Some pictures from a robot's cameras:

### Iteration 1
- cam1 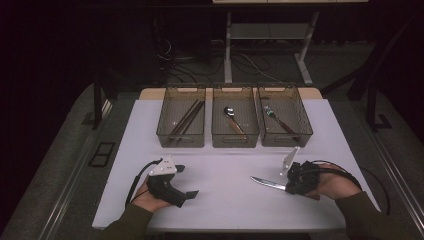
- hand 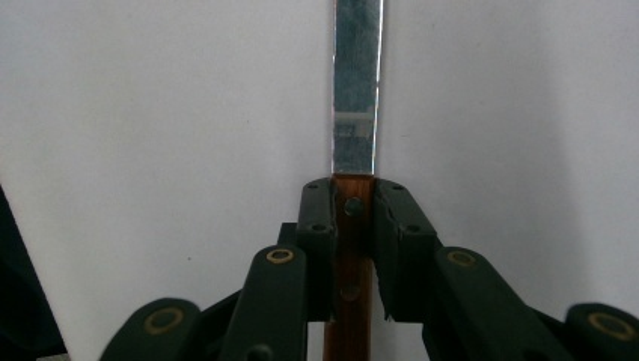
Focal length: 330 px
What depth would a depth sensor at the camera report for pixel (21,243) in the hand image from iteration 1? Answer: Pixel (21,243) in the hand image from iteration 1 sits about 10.4 cm away.

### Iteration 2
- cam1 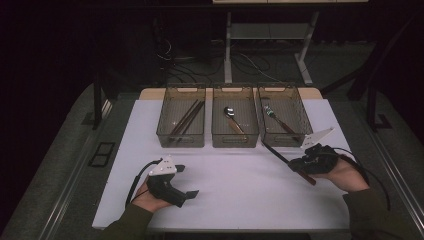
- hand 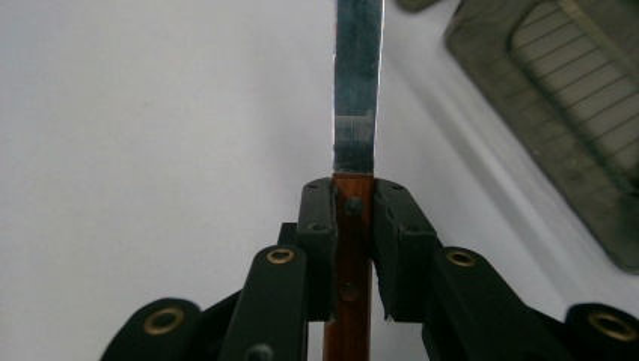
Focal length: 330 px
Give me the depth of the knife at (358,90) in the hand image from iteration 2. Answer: Looks like 8.4 cm.
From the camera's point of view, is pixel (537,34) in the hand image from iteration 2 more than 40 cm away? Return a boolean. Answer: False
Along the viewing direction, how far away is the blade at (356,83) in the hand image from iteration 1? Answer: Its depth is about 8.5 cm.
